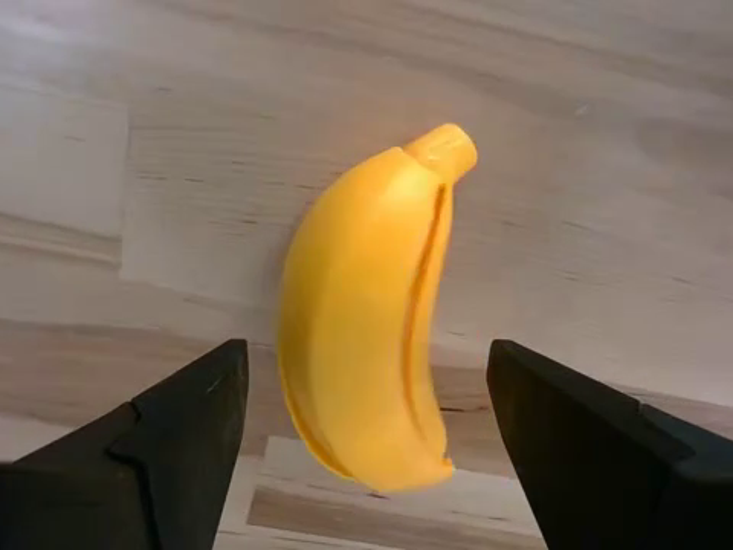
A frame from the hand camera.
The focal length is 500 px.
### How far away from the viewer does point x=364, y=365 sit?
About 10.3cm

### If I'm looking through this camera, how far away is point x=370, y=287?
About 9.8cm

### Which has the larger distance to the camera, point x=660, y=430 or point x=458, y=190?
Point x=458, y=190

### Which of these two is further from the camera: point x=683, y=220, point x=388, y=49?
Point x=683, y=220

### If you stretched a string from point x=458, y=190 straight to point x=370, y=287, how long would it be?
About 3.7cm

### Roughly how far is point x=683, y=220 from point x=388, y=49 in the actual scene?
About 8.3cm

